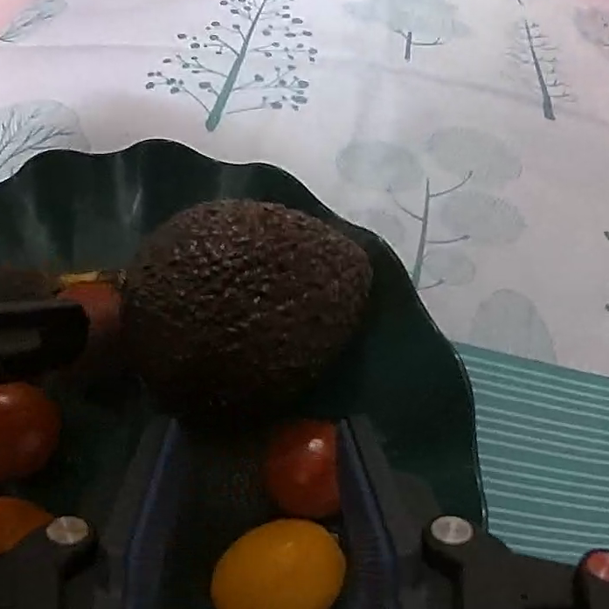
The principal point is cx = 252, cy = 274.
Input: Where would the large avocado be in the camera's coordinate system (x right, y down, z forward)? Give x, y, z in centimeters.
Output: [-0.3, 0.5, 12.9]
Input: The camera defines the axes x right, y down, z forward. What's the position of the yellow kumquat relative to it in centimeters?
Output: [0.6, 7.0, 11.7]
